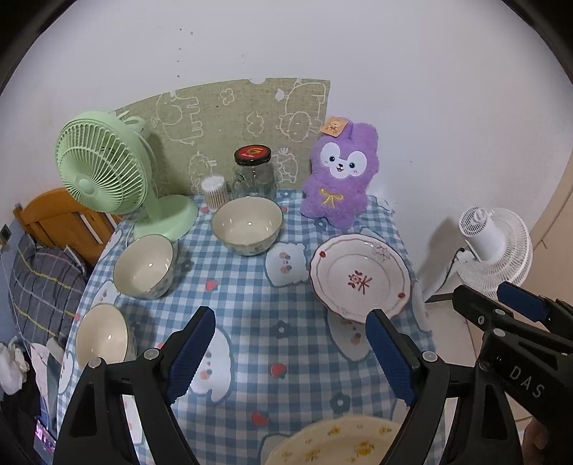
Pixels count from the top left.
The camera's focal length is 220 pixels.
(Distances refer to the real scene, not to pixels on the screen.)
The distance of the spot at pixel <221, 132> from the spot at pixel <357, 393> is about fifty-four centimetres.
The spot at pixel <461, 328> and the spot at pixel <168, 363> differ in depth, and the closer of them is the spot at pixel <168, 363>.
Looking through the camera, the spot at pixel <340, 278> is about thirty-seven centimetres away.
